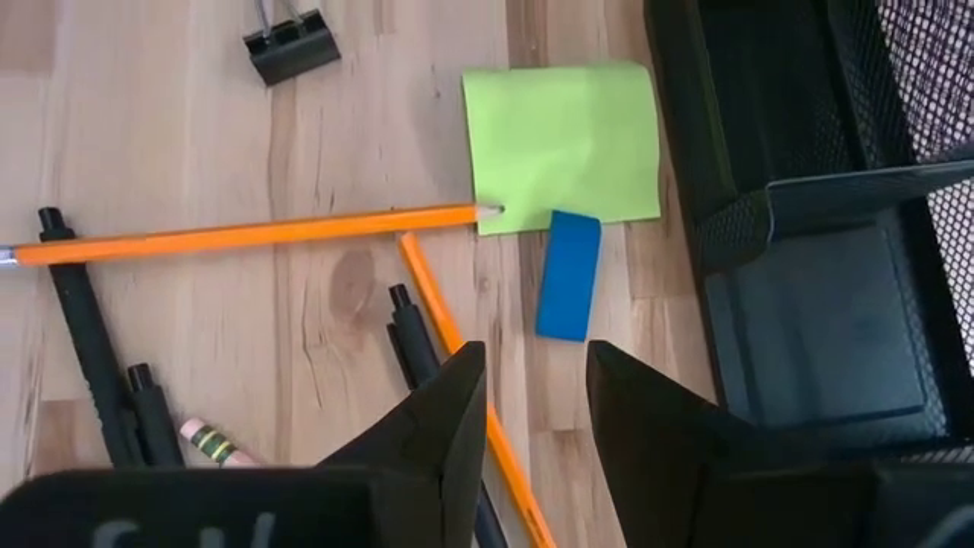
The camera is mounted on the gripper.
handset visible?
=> nope
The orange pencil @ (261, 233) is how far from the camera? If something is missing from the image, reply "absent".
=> 7.1 inches
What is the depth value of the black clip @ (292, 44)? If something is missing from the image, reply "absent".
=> 7.5 inches
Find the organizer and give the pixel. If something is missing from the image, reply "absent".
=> (824, 289)
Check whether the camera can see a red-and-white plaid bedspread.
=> nope
